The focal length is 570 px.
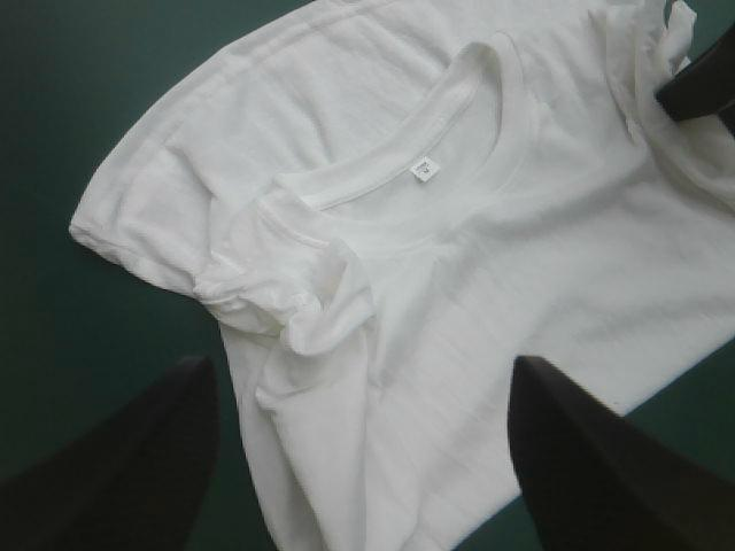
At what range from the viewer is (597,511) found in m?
0.081

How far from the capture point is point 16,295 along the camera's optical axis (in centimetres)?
33.2

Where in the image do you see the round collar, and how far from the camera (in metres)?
[481,82], 0.382 metres

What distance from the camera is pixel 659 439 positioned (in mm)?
347

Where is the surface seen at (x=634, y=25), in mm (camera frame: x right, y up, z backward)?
(192, 157, -406)

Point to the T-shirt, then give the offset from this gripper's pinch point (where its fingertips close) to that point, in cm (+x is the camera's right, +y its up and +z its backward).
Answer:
[552,251], offset (12.0, 2.9, -24.6)

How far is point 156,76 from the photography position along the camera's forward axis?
368mm

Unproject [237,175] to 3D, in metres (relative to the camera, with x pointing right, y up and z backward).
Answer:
(-0.079, 0.045, -0.356)

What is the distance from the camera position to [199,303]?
0.341m

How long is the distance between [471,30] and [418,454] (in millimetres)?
277

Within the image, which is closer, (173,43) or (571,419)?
(571,419)

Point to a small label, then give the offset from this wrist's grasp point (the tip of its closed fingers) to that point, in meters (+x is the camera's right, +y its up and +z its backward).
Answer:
(425, 169), offset (0.039, 0.082, -0.247)

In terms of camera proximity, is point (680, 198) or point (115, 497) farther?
point (680, 198)

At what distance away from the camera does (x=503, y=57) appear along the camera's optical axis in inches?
15.01

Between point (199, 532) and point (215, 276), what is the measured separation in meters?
0.141

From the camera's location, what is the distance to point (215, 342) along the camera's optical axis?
33.7cm

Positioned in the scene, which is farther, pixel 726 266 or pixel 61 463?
pixel 726 266

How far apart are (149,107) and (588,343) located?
1.028ft

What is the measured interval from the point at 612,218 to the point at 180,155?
28.1cm

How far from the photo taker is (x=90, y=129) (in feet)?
1.171
